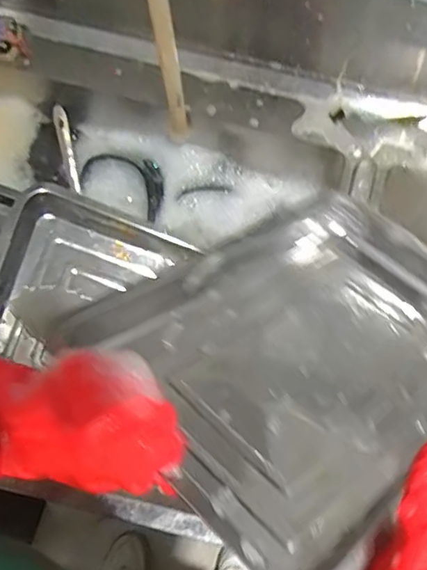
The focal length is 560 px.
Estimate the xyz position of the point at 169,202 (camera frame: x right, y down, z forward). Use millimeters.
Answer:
(-57, -103, 781)

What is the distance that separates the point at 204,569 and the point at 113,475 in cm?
96.6

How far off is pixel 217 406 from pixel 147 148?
0.432 metres

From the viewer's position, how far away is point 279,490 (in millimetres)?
397

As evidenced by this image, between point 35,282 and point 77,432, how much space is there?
39.8cm

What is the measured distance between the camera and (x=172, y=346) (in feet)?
1.610

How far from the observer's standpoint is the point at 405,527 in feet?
1.008

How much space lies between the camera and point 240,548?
32.2 centimetres

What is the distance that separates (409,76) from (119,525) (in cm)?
101.9

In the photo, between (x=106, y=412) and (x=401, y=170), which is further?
(x=401, y=170)

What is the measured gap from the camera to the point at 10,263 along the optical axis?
27.18 inches

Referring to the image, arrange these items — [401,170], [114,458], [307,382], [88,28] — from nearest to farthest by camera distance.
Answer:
[114,458] < [307,382] < [401,170] < [88,28]

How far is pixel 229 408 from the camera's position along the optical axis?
44.5 cm

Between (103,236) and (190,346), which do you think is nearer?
(190,346)

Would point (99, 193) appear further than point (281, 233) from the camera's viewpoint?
Yes

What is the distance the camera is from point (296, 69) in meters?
0.726

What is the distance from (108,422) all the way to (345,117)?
51.9 cm

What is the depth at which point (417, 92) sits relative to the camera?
0.719 meters

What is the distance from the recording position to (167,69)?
25.39 inches

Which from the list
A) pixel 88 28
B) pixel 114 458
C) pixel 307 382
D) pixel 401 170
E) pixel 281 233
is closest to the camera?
pixel 114 458

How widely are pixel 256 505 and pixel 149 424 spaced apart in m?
0.107

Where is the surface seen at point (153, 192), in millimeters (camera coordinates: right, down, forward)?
(-77, -115, 777)

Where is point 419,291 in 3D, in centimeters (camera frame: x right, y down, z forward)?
(22.1, 0.9, 59.3)
